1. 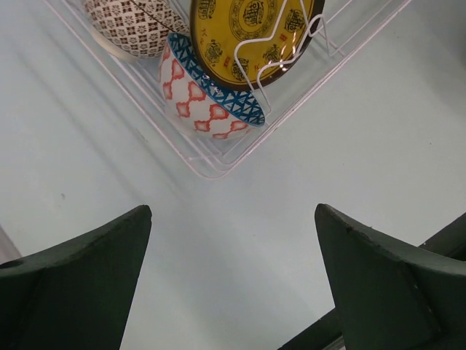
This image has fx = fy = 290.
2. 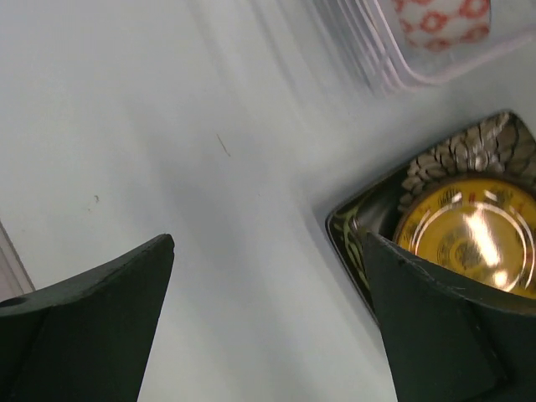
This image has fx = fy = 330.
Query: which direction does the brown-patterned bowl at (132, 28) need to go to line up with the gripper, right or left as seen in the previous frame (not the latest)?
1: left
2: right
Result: 2
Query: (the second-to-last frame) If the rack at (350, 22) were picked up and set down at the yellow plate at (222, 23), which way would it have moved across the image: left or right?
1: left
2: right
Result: 1
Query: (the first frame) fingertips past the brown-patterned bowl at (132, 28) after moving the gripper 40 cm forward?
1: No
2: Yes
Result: 2
